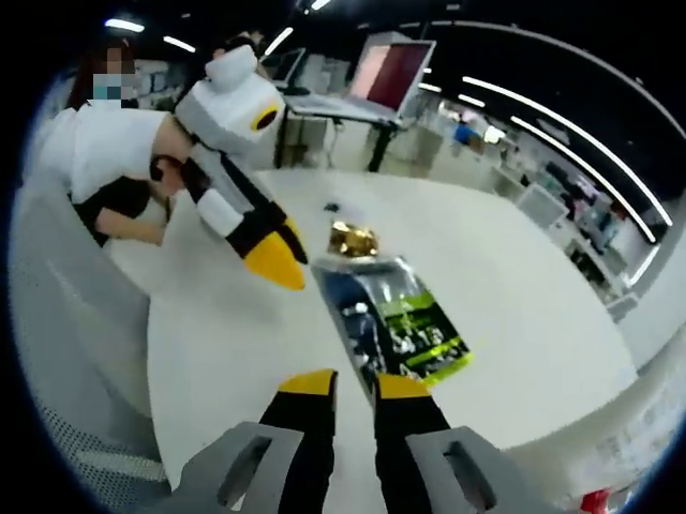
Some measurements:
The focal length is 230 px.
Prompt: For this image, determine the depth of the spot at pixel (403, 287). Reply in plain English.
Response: From the lens, the spot at pixel (403, 287) is about 25.5 cm away.

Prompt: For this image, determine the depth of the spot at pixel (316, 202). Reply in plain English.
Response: From the lens, the spot at pixel (316, 202) is about 34.2 cm away.

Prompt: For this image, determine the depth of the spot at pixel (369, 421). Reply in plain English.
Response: From the lens, the spot at pixel (369, 421) is about 14.3 cm away.

